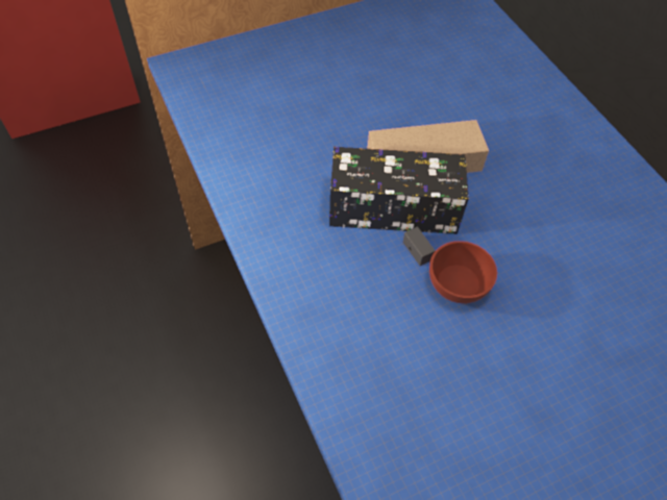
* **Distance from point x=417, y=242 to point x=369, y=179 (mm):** 144
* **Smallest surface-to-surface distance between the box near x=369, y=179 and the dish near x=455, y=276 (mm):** 50
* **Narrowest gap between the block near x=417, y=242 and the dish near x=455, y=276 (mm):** 7
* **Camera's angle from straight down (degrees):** 34
